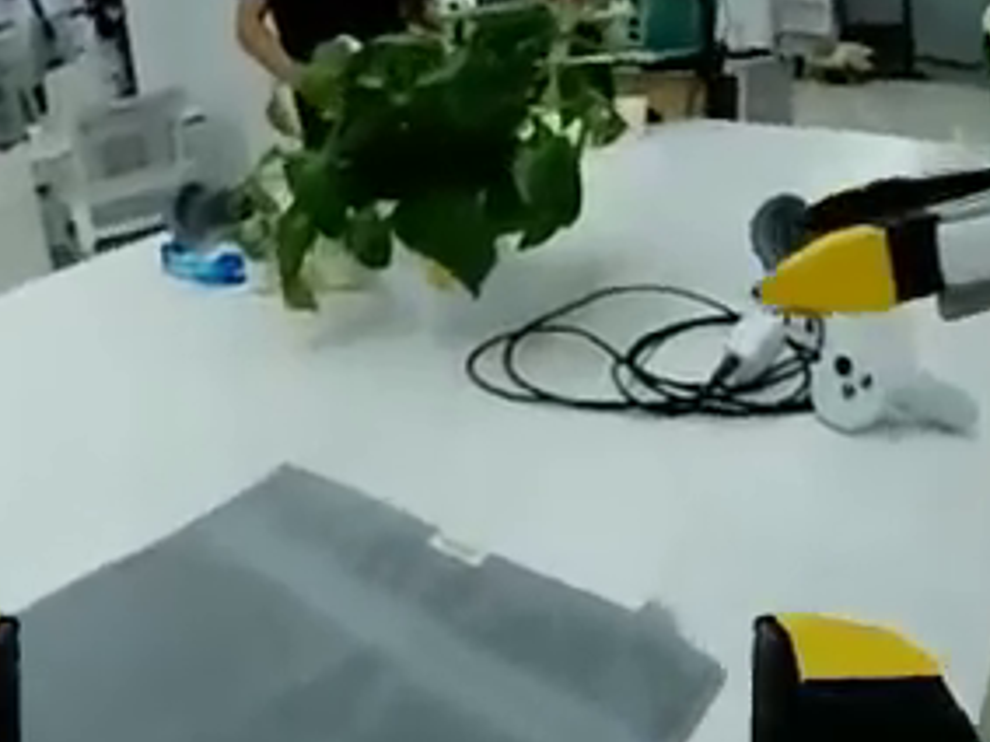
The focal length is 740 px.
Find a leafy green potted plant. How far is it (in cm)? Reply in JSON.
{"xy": [460, 127], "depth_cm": 62.9}
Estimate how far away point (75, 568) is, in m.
0.436
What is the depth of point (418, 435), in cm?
56.3
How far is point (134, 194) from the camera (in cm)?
267.8
